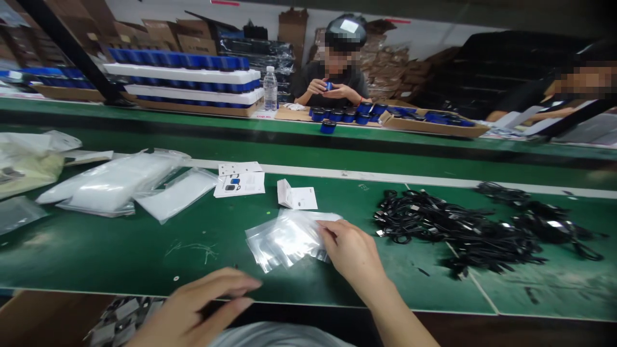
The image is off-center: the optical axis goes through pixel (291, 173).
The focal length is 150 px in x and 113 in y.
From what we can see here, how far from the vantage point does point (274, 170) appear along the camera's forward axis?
398mm

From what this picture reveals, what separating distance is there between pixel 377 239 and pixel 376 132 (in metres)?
0.63

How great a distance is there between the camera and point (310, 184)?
378mm

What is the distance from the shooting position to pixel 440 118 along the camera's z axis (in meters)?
0.77

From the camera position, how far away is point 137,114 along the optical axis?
26.12 inches

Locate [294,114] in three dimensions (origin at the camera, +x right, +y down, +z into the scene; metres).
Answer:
(0.015, -0.405, 0.779)

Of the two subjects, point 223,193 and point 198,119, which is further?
point 198,119

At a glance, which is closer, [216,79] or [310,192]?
[310,192]

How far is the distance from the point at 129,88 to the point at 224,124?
41.2 cm

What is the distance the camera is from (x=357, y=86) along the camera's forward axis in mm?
845

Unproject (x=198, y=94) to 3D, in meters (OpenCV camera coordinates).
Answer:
(-0.390, -0.441, 0.635)

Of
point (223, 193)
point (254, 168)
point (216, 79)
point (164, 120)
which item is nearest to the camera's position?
point (223, 193)

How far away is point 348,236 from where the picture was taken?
201 millimetres

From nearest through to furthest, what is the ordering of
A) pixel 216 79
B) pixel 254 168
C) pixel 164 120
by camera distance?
1. pixel 254 168
2. pixel 216 79
3. pixel 164 120

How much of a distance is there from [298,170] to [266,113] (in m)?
0.55

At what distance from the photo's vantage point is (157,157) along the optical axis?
1.121 ft

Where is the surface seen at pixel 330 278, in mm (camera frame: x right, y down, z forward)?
(60, 213, 230)

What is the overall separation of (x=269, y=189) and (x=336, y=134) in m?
0.48

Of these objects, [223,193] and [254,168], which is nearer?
[223,193]

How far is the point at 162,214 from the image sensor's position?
10.89 inches

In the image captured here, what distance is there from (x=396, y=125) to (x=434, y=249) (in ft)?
2.20

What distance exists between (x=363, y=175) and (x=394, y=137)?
423 millimetres

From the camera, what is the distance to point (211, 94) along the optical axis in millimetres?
643
